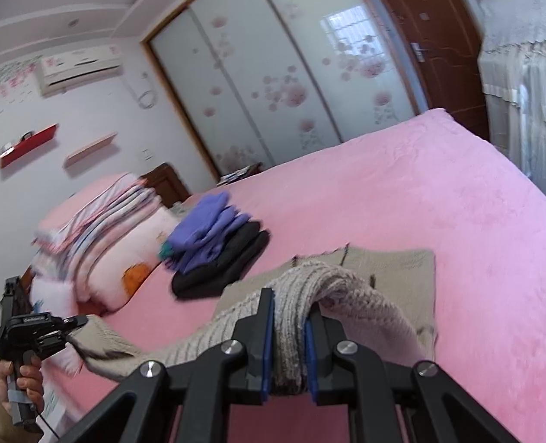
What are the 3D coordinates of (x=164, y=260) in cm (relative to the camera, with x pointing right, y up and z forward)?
(-35.2, -12.6, 80.6)

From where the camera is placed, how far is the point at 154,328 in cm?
73.8

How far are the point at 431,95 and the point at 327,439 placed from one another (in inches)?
115.08

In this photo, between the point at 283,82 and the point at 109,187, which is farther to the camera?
the point at 283,82

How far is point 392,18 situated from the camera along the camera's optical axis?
1827mm

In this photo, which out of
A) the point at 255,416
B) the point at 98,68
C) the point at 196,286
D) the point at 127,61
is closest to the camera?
the point at 255,416

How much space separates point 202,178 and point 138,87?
1.166m

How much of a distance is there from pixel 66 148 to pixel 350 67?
225.1 centimetres

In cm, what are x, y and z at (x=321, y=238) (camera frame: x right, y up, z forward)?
(13.6, -4.6, 72.8)

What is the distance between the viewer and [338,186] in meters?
0.997

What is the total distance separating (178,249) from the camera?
752 millimetres

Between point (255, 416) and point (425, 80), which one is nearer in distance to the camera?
point (255, 416)

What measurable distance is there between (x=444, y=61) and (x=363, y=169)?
2132 mm

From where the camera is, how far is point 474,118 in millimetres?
2067

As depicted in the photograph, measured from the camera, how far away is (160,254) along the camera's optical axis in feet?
2.584

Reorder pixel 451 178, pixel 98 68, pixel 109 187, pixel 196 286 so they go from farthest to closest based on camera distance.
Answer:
pixel 98 68, pixel 109 187, pixel 196 286, pixel 451 178

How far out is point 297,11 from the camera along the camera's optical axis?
65.12 inches

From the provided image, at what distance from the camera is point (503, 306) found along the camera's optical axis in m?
0.271

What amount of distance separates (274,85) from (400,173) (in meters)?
1.698

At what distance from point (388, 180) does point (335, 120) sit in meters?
1.482

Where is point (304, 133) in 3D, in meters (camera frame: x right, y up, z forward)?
(0.276, 0.790, 2.263)

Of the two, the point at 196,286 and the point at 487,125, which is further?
the point at 487,125

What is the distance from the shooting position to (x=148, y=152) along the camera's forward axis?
6.855 ft
